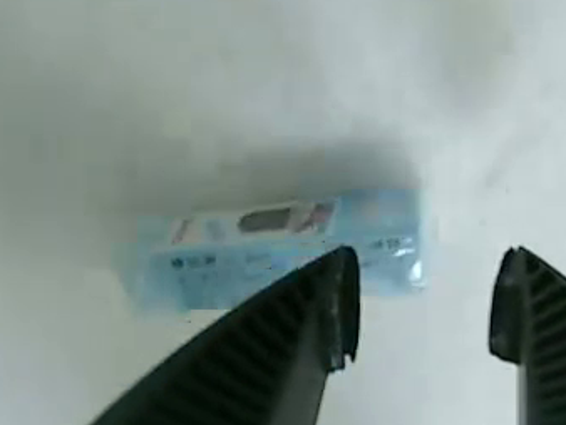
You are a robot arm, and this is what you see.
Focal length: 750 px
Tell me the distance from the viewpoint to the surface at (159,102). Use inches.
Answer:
5.8 inches.
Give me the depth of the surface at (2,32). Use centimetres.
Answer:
14.6 centimetres.
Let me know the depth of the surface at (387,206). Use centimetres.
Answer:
14.6 centimetres.
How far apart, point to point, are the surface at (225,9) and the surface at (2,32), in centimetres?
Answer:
4.2 centimetres.
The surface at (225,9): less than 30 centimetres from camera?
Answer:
Yes.
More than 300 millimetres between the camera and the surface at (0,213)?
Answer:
No.
